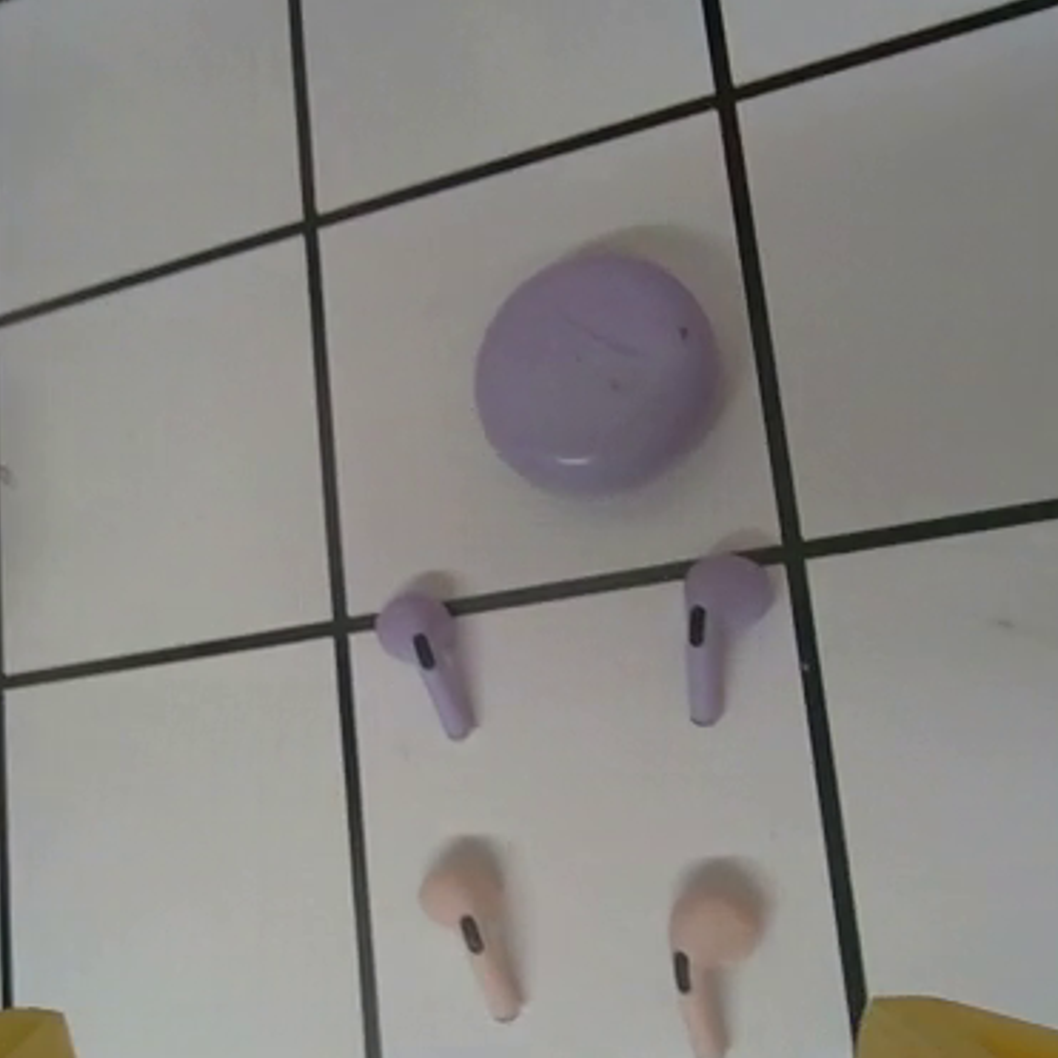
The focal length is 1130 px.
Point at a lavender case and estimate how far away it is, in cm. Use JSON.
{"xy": [597, 375], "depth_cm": 22.0}
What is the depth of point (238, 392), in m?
0.275
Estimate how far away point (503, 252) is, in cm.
25.3
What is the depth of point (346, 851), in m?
0.249
